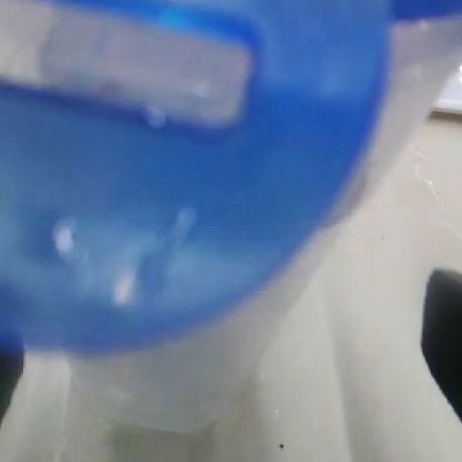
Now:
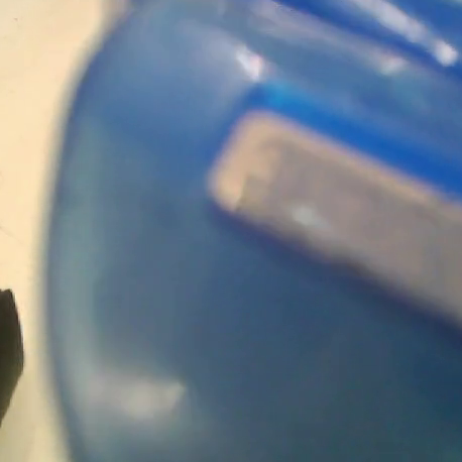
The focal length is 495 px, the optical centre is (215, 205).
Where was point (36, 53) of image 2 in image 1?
out of view
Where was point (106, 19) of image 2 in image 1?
out of view
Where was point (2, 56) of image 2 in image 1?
out of view
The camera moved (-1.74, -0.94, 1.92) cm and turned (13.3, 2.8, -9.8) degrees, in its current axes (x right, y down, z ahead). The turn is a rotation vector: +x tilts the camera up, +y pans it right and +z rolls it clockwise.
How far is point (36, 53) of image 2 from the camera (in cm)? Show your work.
Same point in image 1: out of view, so can't triangulate
Depth ≈ 34.7 cm
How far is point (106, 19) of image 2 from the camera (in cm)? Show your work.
Same point in image 1: out of view, so can't triangulate
Depth ≈ 42.0 cm
